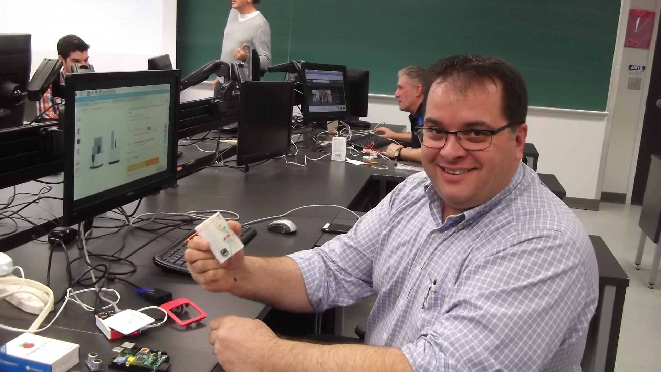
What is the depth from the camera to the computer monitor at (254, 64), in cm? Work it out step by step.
Edges: (254, 48), (254, 81)
Real span across the line of sight ≈ 21.1 cm
Apparent span = 81 - 48 = 33 px
Focal length ≈ 560 px
Distance from the camera = focal length * real span / apparent span = 560 * 21.1 / 33 = 358.1 cm
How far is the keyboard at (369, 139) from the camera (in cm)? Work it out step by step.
Edges: (348, 139), (390, 143)
Real span across the line of sight ≈ 28.4 cm
Apparent span = sqrt((390 - 348)^2 + (143 - 139)^2) = 42 px
Distance from the camera = focal length * real span / apparent span = 560 * 28.4 / 42 = 378.7 cm
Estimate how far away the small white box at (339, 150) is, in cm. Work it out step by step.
Edges: (339, 137), (338, 160)
Real span across the line of sight ≈ 13.5 cm
Apparent span = sqrt((339 - 338)^2 + (160 - 137)^2) = 23 px
Distance from the camera = focal length * real span / apparent span = 560 * 13.5 / 23 = 328.7 cm
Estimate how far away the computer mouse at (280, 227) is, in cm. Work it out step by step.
Edges: (268, 224), (297, 228)
Real span across the line of sight ≈ 9.6 cm
Apparent span = sqrt((297 - 268)^2 + (228 - 224)^2) = 29 px
Distance from the camera = focal length * real span / apparent span = 560 * 9.6 / 29 = 185.4 cm
